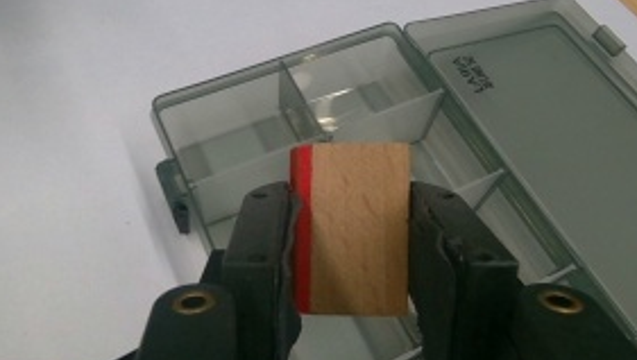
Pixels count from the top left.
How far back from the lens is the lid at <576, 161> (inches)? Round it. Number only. 10
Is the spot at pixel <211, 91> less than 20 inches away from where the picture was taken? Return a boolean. True
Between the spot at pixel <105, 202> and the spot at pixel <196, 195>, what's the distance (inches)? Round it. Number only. 3
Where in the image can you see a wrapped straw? No wrapped straw in this image.
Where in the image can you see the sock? Sock not visible.
